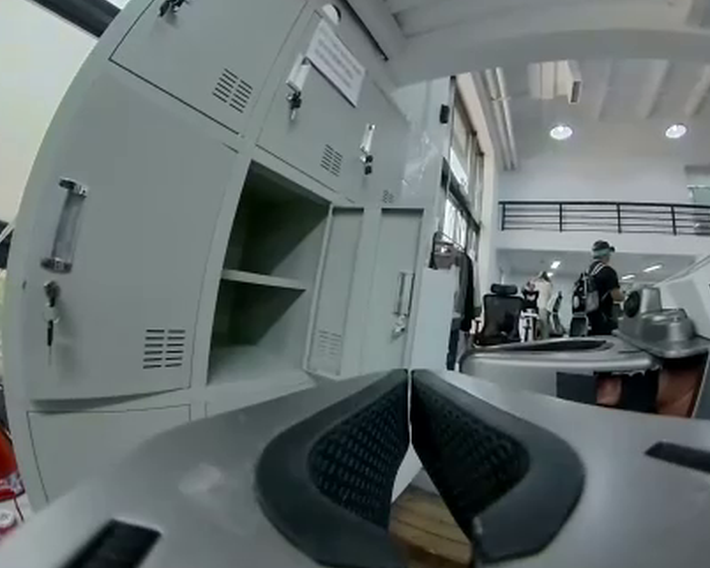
What depth would a depth sensor at the camera report for the surface at (x=518, y=55)? Report lengths in m. Roughly is fine. Leave out the unit.

1.03

What depth would a depth sensor at the camera report for the surface at (x=264, y=136)? Report lengths in m. Roughly is fine. Leave out the unit.

0.47

What depth would a depth sensor at the camera report for the surface at (x=589, y=209)? Report lengths in m. Roughly is fine. Leave out the unit.

4.56

What depth would a depth sensor at the camera report for the surface at (x=287, y=163)? Report lengths in m. Roughly is fine. Leave out the unit.

0.53

What depth would a depth sensor at the camera report for the surface at (x=634, y=119)? Report lengths in m. Roughly is fine. Leave out the unit.

2.97

